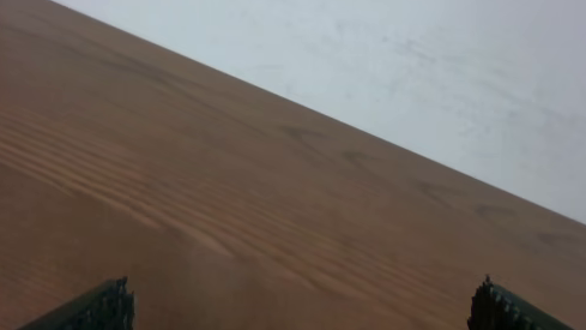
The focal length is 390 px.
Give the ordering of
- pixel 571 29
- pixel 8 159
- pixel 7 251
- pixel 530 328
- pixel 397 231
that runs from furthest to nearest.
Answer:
pixel 571 29 > pixel 397 231 > pixel 8 159 > pixel 7 251 > pixel 530 328

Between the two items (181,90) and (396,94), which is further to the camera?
(396,94)

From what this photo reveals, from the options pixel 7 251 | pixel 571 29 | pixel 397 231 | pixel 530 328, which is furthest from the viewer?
pixel 571 29

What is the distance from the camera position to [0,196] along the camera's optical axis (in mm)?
286

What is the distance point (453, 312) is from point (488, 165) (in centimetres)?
34.4

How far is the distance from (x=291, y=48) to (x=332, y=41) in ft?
0.200

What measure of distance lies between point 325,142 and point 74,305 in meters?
0.477

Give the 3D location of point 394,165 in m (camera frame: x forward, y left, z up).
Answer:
(0.565, -0.149, 0.000)

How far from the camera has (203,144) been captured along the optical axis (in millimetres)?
430

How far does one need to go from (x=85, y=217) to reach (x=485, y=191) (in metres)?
0.555

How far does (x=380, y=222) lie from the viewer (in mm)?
430

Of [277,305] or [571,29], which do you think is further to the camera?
[571,29]

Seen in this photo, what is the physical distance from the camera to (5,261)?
249 millimetres

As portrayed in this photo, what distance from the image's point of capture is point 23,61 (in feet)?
1.433

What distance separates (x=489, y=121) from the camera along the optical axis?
586mm

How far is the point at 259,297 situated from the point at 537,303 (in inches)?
12.54

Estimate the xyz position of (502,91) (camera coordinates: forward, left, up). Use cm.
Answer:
(56.2, -31.0, 10.8)

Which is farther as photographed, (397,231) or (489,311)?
(397,231)

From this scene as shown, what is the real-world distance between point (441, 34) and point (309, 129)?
0.227 meters

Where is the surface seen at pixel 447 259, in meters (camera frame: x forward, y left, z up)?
(0.418, -0.169, -0.103)

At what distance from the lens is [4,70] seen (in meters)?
0.410

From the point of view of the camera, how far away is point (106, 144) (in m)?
0.372

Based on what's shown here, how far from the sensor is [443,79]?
0.566 metres
